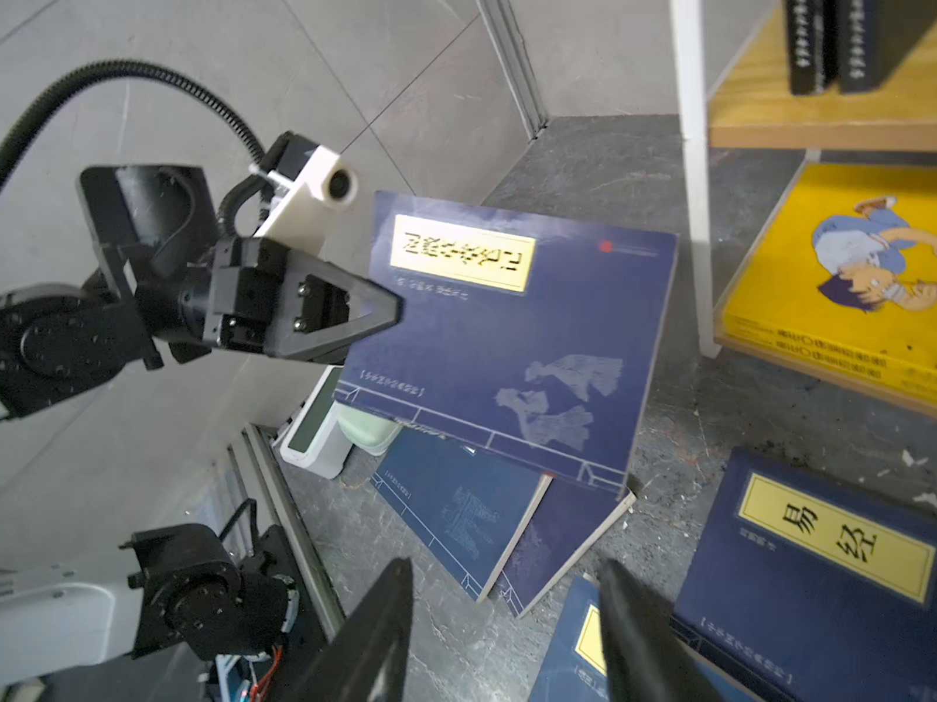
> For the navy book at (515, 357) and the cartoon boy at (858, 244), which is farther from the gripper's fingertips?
the cartoon boy
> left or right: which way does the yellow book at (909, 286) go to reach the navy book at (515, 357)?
left
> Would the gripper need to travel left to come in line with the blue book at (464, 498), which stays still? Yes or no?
yes
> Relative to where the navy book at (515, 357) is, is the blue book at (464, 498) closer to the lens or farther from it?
farther
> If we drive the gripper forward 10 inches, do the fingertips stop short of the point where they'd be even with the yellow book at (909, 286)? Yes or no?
no
